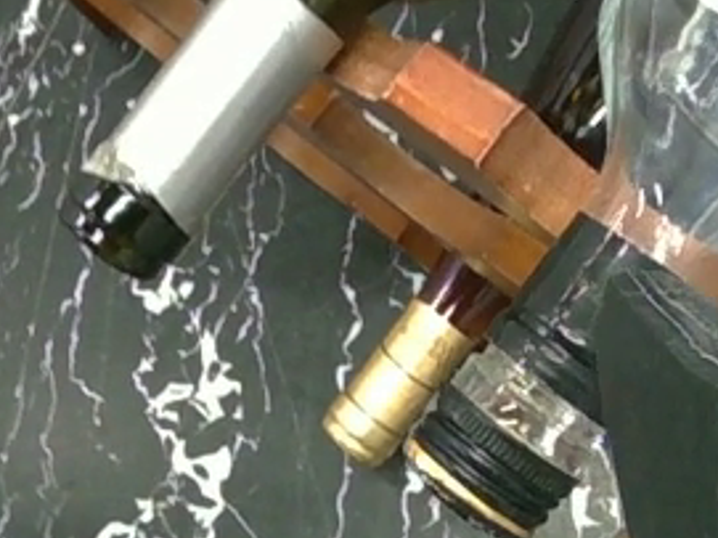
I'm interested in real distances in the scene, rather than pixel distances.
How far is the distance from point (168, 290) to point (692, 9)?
0.370 metres

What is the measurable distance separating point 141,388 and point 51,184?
11.8 cm

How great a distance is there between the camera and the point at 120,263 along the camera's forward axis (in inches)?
9.54

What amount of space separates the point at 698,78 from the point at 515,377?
5.9 cm

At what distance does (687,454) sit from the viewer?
117mm

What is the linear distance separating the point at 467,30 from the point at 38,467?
276 mm

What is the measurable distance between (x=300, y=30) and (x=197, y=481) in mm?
298

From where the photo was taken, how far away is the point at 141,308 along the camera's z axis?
527 millimetres

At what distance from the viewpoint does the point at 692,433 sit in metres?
0.116

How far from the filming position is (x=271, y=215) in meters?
0.522

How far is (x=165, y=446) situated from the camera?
504 millimetres

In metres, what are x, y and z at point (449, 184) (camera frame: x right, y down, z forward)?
(0.029, -0.028, 0.375)

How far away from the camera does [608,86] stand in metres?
0.209

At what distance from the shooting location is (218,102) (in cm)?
23.7

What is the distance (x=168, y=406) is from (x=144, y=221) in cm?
28.1

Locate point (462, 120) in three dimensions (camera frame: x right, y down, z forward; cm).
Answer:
(2.0, -2.9, 22.1)

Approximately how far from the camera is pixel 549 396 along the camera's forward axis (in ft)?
0.649

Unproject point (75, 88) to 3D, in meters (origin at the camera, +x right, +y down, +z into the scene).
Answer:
(-0.144, -0.092, 0.574)
